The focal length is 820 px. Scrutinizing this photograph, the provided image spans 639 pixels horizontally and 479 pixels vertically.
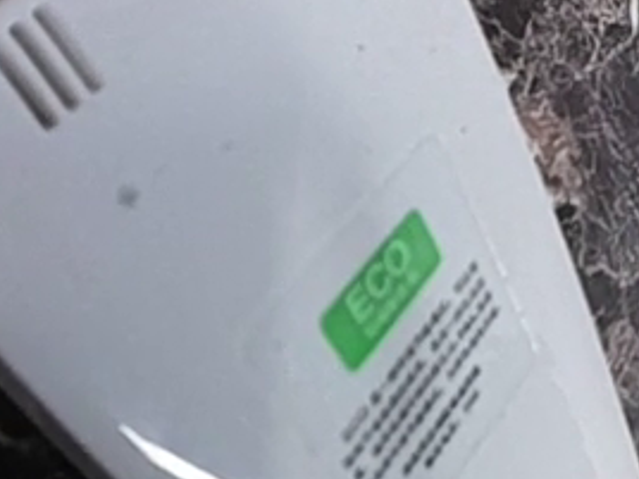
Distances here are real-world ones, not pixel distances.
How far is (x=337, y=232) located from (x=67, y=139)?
0.078 ft

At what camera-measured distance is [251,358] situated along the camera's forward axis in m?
0.062

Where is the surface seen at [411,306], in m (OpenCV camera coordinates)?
(0.008, 0.006, 0.073)

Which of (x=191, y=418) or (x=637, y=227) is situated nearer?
(x=191, y=418)

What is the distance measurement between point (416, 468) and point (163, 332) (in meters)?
0.031

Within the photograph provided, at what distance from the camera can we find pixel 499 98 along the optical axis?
78mm

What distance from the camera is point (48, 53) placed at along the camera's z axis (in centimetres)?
5.0

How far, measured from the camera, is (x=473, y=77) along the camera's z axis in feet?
0.247

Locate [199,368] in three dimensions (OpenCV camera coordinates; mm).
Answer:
(-9, 9, 59)

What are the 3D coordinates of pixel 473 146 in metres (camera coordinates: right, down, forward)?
(0.014, -0.009, 0.076)

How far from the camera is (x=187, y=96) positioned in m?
0.056

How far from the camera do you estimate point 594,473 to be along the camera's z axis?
0.330 ft

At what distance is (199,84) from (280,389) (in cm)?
2.4

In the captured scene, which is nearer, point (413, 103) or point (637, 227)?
point (413, 103)

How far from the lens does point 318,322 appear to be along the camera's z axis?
0.066 m

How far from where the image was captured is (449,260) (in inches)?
2.97

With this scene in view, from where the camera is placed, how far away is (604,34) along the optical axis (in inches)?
4.97

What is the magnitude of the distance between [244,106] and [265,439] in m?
0.026

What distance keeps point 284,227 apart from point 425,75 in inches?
0.78
